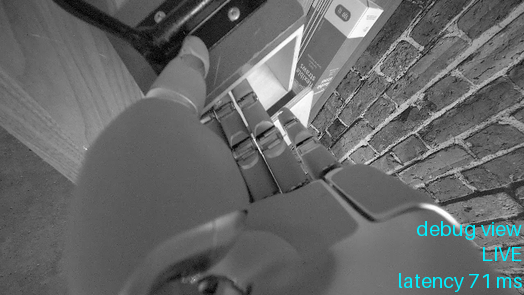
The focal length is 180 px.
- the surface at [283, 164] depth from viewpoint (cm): 11
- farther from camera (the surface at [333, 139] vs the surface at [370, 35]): surface at [333, 139]
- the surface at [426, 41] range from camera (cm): 46
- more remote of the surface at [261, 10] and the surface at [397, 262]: surface at [261, 10]
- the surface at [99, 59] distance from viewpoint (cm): 16
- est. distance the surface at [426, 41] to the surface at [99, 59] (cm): 67
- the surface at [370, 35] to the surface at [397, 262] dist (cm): 63
